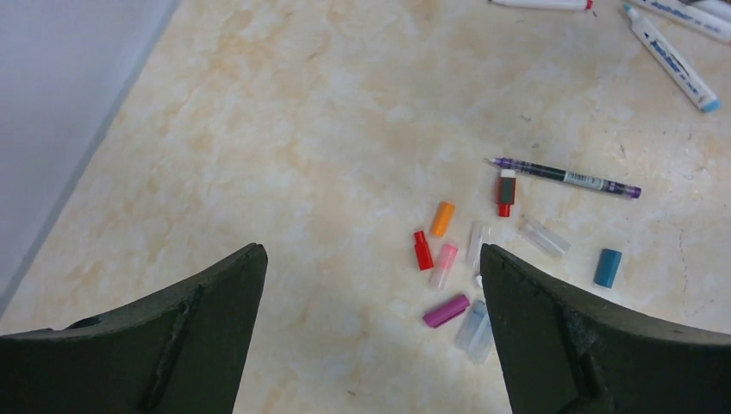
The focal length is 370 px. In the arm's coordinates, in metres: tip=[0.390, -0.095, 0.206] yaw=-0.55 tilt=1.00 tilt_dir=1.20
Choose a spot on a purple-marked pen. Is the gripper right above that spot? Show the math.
Purple-marked pen: at (531, 168)
Going straight down, the gripper lands at: (426, 251)
Gap right in the image ≈ 0.090 m
Gap up in the image ≈ 0.070 m
Image right, in the arm's axes = (cos(yaw), sin(yaw)) = (cos(-0.55), sin(-0.55)) = (0.853, -0.523)
Image up, in the arm's axes = (-sin(yaw), cos(yaw)) = (0.523, 0.853)
Move = gap right × image right + gap up × image up = 0.090 × (0.853, -0.523) + 0.070 × (0.523, 0.853) = (0.113, 0.013) m
New position = tip + move = (0.390, -0.095) + (0.113, 0.013) = (0.503, -0.082) m
Length of the move = √(0.113² + 0.013²) = 0.114 m
Lined up (within 0.02 m)? 0.114 ≥ 0.02, so no
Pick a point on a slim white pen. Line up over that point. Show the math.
Slim white pen: at (676, 66)
Going straight down, the gripper lands at: (426, 251)
Gap right in the image ≈ 0.201 m
Gap up in the image ≈ 0.148 m
Image right, in the arm's axes = (cos(yaw), sin(yaw)) = (cos(-0.55), sin(-0.55)) = (0.853, -0.523)
Image up, in the arm's axes = (-sin(yaw), cos(yaw)) = (0.523, 0.853)
Move = gap right × image right + gap up × image up = 0.201 × (0.853, -0.523) + 0.148 × (0.523, 0.853) = (0.249, 0.021) m
New position = tip + move = (0.390, -0.095) + (0.249, 0.021) = (0.639, -0.074) m
Length of the move = √(0.249² + 0.021²) = 0.250 m
Lined up before moving (within 0.02 m)? 0.250 ≥ 0.02, so no
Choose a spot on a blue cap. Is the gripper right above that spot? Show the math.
Blue cap: at (610, 258)
Going straight down, the gripper lands at: (426, 251)
Gap right in the image ≈ 0.146 m
Gap up in the image ≈ -0.005 m
Image right, in the arm's axes = (cos(yaw), sin(yaw)) = (cos(-0.55), sin(-0.55)) = (0.853, -0.523)
Image up, in the arm's axes = (-sin(yaw), cos(yaw)) = (0.523, 0.853)
Move = gap right × image right + gap up × image up = 0.146 × (0.853, -0.523) + (-0.005) × (0.523, 0.853) = (0.122, -0.081) m
New position = tip + move = (0.390, -0.095) + (0.122, -0.081) = (0.512, -0.176) m
Length of the move = √(0.122² + (-0.081)²) = 0.146 m
Lined up (within 0.02 m)? 0.146 ≥ 0.02, so no
